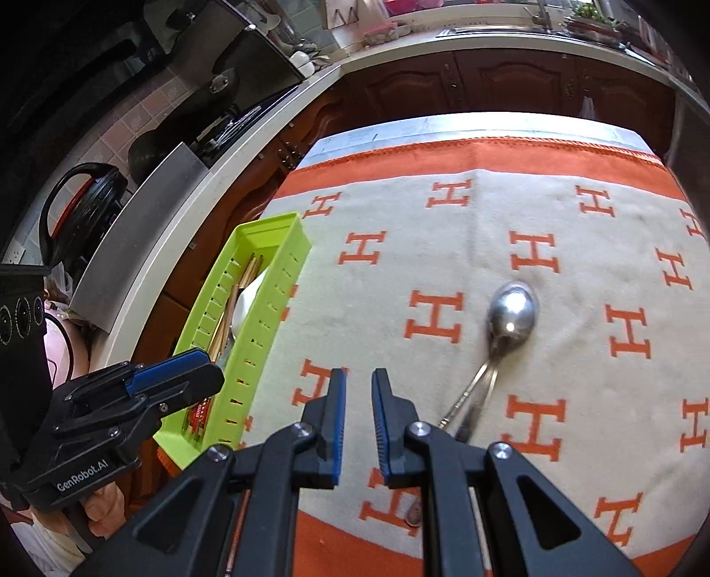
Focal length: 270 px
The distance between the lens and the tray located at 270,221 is 31cm.
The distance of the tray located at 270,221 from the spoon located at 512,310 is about 28cm.
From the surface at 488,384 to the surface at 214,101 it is 78cm.
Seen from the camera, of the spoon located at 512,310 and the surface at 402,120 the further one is the surface at 402,120.
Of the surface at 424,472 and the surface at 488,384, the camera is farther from the surface at 488,384.
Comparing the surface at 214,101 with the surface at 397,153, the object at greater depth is the surface at 214,101.
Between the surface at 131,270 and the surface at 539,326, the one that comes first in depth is the surface at 539,326.
